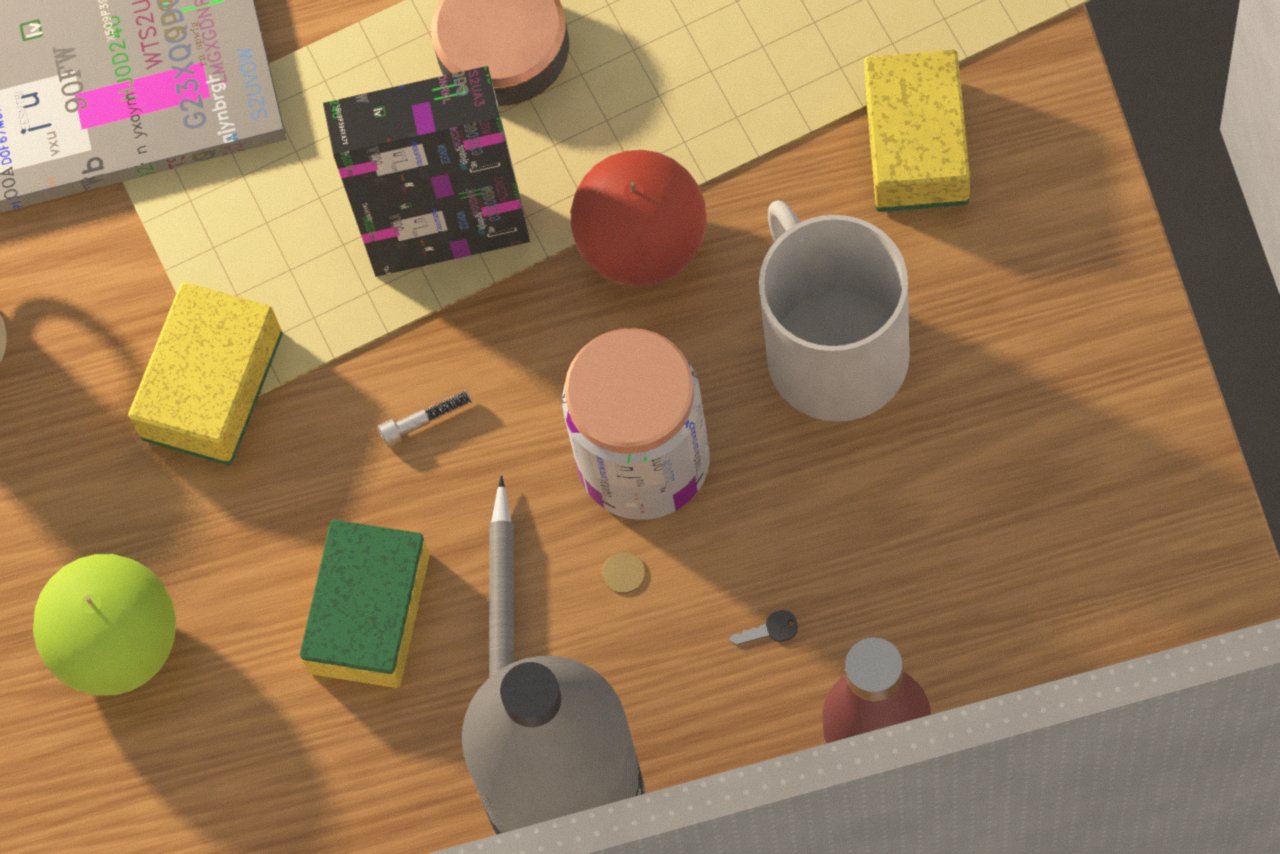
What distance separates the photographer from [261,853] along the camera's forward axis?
220.0 centimetres

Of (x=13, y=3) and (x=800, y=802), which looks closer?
(x=800, y=802)

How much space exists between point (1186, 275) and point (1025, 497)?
903mm

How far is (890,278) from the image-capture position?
88.07 inches

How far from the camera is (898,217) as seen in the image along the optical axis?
232.0 centimetres

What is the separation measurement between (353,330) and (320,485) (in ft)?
0.337

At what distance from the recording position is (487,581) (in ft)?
7.388

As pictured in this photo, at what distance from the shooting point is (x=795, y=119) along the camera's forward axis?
2347mm

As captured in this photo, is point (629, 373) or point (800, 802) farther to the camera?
point (629, 373)

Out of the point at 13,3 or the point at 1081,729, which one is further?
the point at 13,3

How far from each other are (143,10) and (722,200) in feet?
1.297

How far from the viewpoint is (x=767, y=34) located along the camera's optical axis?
2.371 meters

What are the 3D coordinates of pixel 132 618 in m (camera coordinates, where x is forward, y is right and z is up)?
(2.184, -0.297, -0.112)

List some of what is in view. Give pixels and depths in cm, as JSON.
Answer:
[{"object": "sponge", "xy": [917, 130], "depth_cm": 229.3}, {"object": "bottle", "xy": [548, 743], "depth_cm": 192.1}]

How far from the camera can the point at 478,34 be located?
2.347 meters

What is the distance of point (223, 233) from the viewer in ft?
7.704

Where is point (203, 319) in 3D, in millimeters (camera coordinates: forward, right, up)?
(2282, -267, 66)

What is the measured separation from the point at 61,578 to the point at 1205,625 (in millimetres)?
675
